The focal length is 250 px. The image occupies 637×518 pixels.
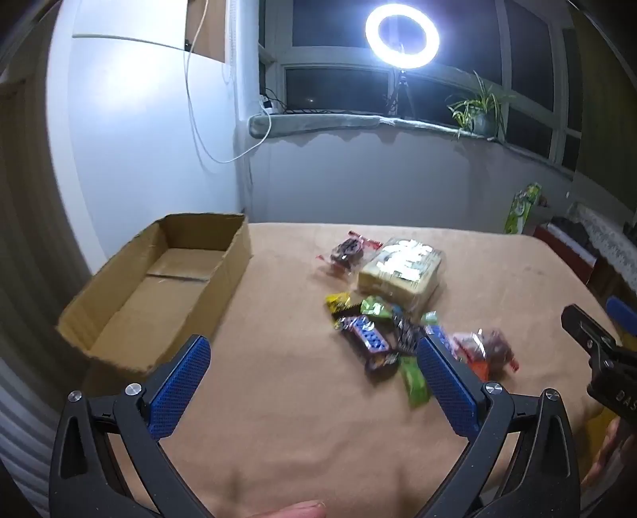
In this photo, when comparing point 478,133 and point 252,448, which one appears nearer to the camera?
point 252,448

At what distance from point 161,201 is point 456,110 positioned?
2.907 ft

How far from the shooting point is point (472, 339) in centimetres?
19.3

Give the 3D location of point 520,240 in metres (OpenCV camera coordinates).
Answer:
(0.468, -0.055, 0.408)

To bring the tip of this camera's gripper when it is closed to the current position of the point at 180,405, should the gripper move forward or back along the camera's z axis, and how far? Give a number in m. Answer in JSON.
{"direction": "back", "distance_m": 0.058}

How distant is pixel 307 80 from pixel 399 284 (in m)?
1.501

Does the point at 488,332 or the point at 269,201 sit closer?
the point at 488,332

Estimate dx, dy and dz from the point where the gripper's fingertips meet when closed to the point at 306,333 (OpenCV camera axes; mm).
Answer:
(-7, 36, 116)

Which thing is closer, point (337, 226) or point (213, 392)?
point (213, 392)

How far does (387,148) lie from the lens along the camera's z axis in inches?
28.59

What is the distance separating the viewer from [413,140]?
0.704 meters

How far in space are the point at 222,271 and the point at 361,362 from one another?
17.0 centimetres

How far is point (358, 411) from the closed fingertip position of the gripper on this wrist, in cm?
10.4

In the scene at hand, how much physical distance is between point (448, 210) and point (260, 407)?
3.050ft

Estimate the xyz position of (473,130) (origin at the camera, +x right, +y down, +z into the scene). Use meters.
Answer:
(0.561, -0.474, 0.632)

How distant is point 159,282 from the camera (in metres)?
0.303

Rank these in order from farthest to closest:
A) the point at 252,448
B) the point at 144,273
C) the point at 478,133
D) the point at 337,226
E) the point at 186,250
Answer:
the point at 478,133 > the point at 337,226 > the point at 186,250 > the point at 144,273 > the point at 252,448

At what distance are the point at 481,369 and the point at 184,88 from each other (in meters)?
0.658

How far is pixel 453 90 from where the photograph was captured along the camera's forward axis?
3.637 feet

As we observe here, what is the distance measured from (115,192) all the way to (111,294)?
0.143 m

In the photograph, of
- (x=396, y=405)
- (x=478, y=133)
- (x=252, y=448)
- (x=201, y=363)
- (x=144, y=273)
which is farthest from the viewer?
(x=478, y=133)

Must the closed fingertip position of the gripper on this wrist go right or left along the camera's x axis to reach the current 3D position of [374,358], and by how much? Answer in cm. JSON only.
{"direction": "right", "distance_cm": 5.5}

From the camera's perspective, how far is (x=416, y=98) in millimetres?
1176

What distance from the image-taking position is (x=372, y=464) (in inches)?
5.31

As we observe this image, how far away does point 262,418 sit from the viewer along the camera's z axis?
0.556ft

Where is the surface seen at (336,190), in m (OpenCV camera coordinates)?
(0.077, -0.258, 0.816)

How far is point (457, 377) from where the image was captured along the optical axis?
0.071 m
